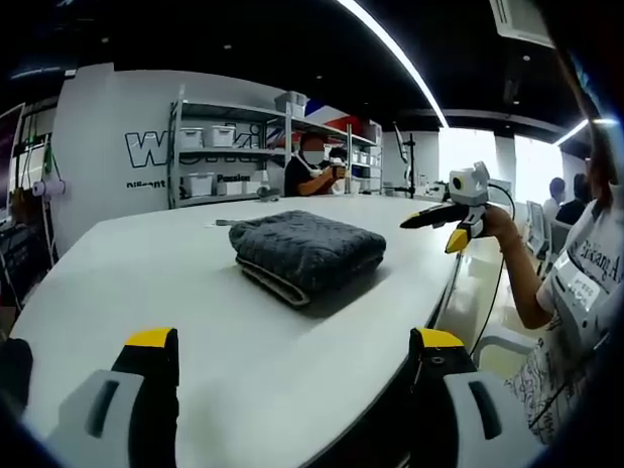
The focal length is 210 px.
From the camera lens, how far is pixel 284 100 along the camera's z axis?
9.043ft

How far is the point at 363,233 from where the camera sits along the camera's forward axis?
27.7 centimetres

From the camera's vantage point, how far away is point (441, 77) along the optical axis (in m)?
2.562

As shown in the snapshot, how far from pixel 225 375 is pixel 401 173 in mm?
5849

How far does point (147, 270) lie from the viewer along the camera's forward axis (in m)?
0.266

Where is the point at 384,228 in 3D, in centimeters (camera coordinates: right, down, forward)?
(20.9, -1.6, 58.9)

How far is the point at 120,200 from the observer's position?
1701 millimetres

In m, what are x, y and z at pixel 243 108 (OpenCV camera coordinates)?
(-0.825, -1.551, 2.195)

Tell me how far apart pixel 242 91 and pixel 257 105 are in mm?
359

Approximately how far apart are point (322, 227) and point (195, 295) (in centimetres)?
19.2

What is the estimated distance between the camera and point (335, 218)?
0.709m

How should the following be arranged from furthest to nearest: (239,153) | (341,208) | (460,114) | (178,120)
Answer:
(460,114)
(239,153)
(178,120)
(341,208)

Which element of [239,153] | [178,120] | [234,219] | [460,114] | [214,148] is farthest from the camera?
[460,114]

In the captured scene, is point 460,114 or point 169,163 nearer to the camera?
point 169,163

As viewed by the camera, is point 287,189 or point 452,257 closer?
point 452,257

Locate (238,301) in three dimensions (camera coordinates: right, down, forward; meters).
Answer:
(-0.083, 0.077, 0.224)

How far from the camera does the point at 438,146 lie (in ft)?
15.700

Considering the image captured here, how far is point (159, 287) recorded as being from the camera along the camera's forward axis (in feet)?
0.738

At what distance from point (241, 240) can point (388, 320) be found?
0.209 m

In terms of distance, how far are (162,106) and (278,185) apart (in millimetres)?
1937

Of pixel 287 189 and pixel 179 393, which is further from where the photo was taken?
pixel 287 189

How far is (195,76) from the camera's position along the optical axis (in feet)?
6.622

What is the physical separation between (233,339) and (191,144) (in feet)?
7.700
